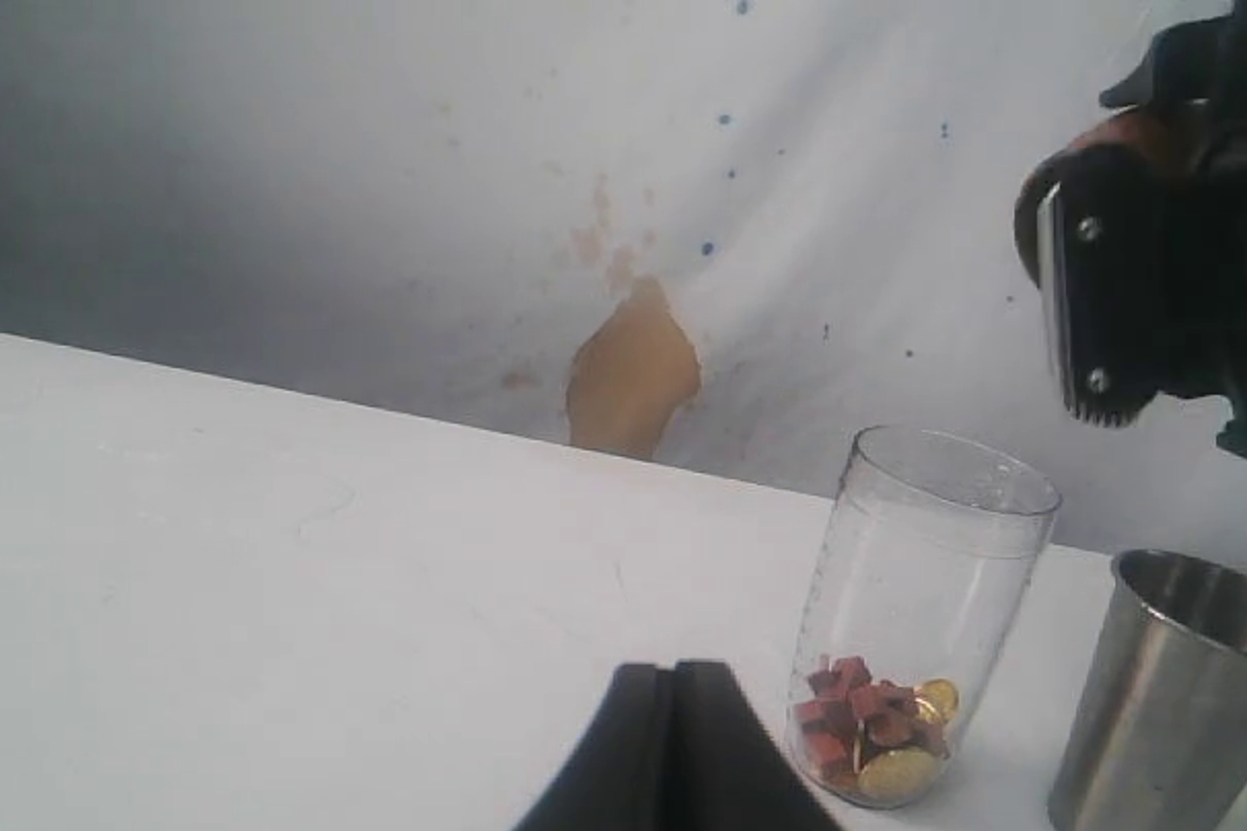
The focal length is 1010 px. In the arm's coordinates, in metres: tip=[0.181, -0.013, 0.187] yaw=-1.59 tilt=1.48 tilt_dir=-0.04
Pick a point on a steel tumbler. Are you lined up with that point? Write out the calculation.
Steel tumbler: at (1176, 710)
Where the gripper would land if lowered straight down: below the image
Error right in the image ≈ 0.237 m
Error up in the image ≈ 0.220 m
Image right, in the arm's axes = (cos(yaw), sin(yaw)) = (cos(-1.59), sin(-1.59)) = (-0.019, -1.000)
Image up, in the arm's axes = (-sin(yaw), cos(yaw)) = (1.000, -0.019)
Move = error right × image right + error up × image up = 0.237 × (-0.019, -1.000) + 0.220 × (1.000, -0.019) = (0.215, -0.241) m
Target = tip + move = (0.181, -0.013) + (0.215, -0.241) = (0.396, -0.254) m
Length of the move = √(0.215² + (-0.241)²) = 0.323 m
Lined up (within 0.02 m)? 0.323 ≥ 0.02, so no
